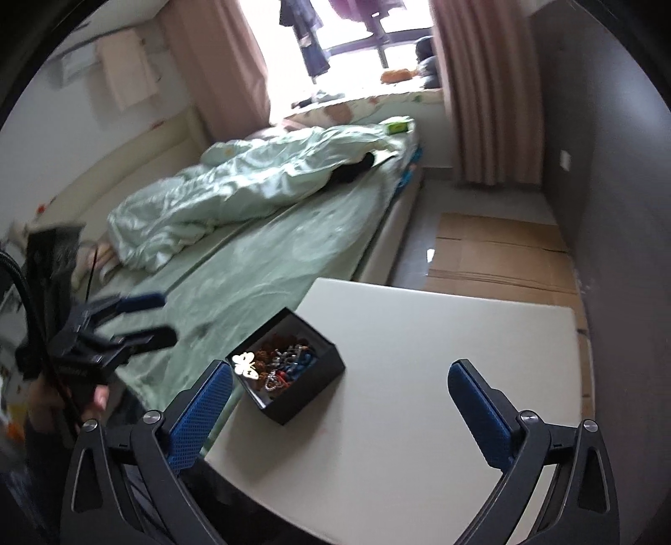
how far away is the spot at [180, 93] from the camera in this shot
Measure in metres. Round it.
About 1.59 metres from the camera.
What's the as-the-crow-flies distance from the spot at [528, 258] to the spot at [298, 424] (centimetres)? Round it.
roughly 111 centimetres
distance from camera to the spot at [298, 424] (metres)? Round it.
It's 0.29 metres away.
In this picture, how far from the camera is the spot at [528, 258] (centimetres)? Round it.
90 centimetres or so.
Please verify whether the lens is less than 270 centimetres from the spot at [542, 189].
yes
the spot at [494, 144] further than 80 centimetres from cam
yes
